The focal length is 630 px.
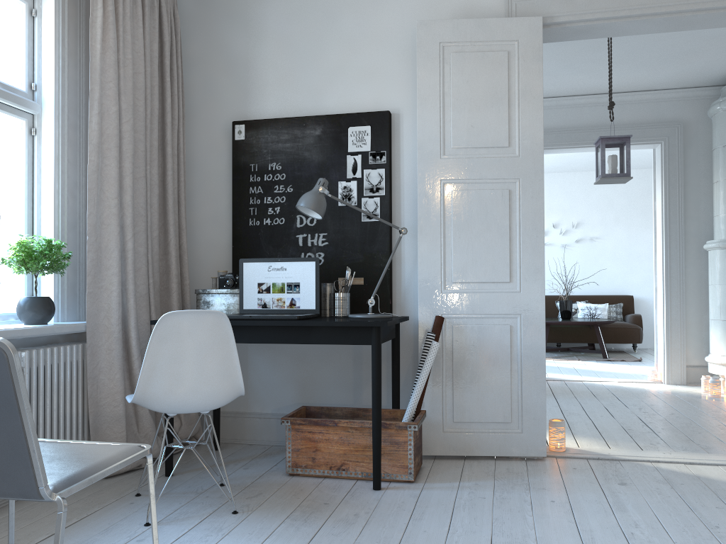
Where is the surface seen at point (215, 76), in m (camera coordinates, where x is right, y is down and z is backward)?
(-0.90, -1.26, -3.82)

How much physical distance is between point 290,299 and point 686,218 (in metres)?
4.48

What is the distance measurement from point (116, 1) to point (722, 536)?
356 centimetres

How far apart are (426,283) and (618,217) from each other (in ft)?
24.9

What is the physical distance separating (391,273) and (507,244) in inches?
25.7

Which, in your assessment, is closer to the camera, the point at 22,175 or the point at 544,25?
the point at 22,175

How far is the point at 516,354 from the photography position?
10.9ft

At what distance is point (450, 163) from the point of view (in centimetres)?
335

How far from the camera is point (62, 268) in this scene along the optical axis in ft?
9.49

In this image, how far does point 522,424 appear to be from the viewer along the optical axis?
10.8 feet

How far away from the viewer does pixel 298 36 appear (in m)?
3.70

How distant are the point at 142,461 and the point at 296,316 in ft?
3.65

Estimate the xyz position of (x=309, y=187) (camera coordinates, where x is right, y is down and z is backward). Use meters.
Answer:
(-0.31, -0.55, -3.61)

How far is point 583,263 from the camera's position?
394 inches

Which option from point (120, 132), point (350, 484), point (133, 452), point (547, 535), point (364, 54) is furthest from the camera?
point (364, 54)

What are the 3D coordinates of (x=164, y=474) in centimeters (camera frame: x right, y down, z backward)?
(-97, 94, -307)

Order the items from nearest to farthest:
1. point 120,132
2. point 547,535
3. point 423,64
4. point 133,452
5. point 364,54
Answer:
point 133,452, point 547,535, point 120,132, point 423,64, point 364,54

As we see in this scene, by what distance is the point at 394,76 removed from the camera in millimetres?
3574

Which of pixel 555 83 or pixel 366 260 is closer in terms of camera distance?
pixel 366 260

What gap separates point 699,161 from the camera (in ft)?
19.7

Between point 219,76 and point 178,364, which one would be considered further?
point 219,76

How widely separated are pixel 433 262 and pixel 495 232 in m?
0.36

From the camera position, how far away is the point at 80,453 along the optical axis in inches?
66.7
